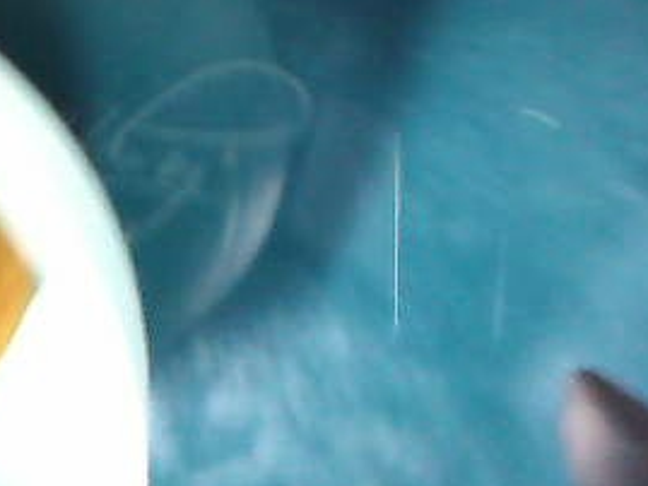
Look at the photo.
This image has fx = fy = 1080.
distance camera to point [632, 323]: 17 centimetres
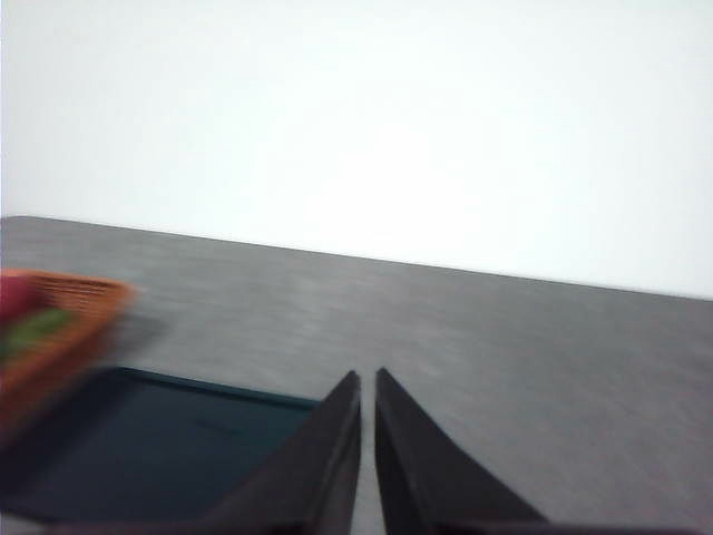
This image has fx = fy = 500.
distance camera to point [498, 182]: 71 centimetres
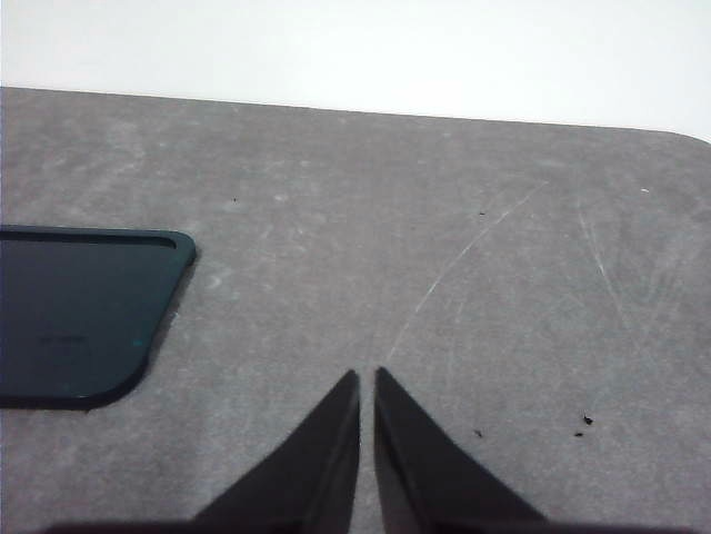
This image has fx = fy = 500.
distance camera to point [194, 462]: 23 centimetres
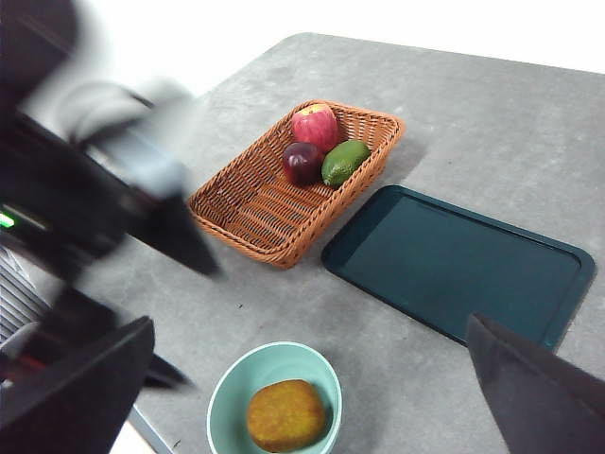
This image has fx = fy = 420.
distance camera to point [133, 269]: 60 centimetres
